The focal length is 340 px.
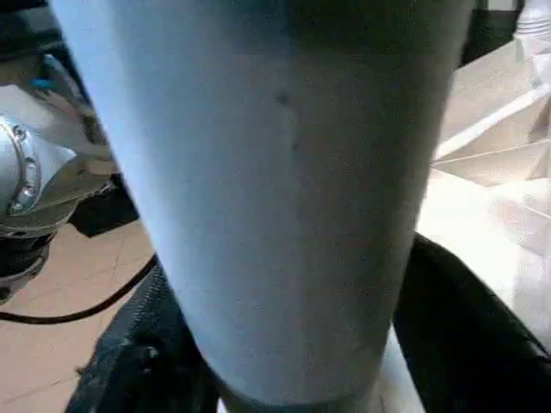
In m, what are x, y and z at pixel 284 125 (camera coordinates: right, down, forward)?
(0.001, -0.010, 0.041)

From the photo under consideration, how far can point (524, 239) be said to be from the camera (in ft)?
1.058

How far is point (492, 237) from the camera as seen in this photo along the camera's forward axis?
0.336 metres

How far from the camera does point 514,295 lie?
27.8cm

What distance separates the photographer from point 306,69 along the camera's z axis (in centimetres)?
3.7

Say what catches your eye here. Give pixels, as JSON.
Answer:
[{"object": "leg", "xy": [275, 190]}]

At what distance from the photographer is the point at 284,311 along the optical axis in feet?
0.194

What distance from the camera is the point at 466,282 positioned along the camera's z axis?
0.071m

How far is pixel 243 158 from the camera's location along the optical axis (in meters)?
0.043

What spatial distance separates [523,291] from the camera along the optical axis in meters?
0.281
